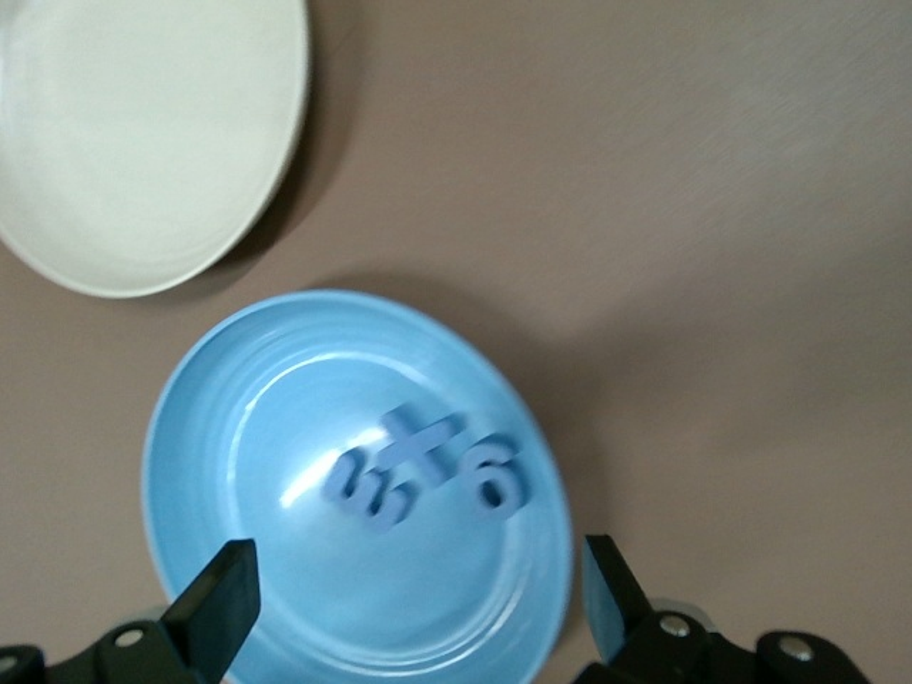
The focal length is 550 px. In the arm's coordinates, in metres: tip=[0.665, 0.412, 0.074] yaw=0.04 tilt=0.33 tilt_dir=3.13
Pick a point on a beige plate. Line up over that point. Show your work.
Beige plate: pixel (143, 128)
Where the gripper would land: (481, 475)
Gap right in the image ≈ -0.170 m
Gap up in the image ≈ 0.155 m
Image right, in the arm's axes = (cos(yaw), sin(yaw)) = (cos(0.04), sin(0.04)) = (0.999, 0.040)
Image up, in the arm's axes = (-sin(yaw), cos(yaw)) = (-0.040, 0.999)
Move = gap right * image right + gap up * image up = -0.170 * (0.999, 0.040) + 0.155 * (-0.040, 0.999) = (-0.176, 0.148) m
Goal = tip + move = (0.665, 0.412) + (-0.176, 0.148) = (0.489, 0.560) m
Length of the move = sqrt((-0.176)^2 + 0.148^2) = 0.230 m
Already lined up (within 0.02 m)? 0.230 >= 0.02, so no
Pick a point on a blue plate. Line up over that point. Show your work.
Blue plate: pixel (200, 413)
Where the gripper would land: (481, 475)
Gap right in the image ≈ -0.137 m
Gap up in the image ≈ 0.019 m
Image right, in the arm's axes = (cos(yaw), sin(yaw)) = (cos(0.04), sin(0.04)) = (0.999, 0.040)
Image up, in the arm's axes = (-sin(yaw), cos(yaw)) = (-0.040, 0.999)
Move = gap right * image right + gap up * image up = -0.137 * (0.999, 0.040) + 0.019 * (-0.040, 0.999) = (-0.138, 0.014) m
Goal = tip + move = (0.665, 0.412) + (-0.138, 0.014) = (0.527, 0.426) m
Length of the move = sqrt((-0.138)^2 + 0.014^2) = 0.139 m
Already lined up (within 0.02 m)? 0.139 >= 0.02, so no
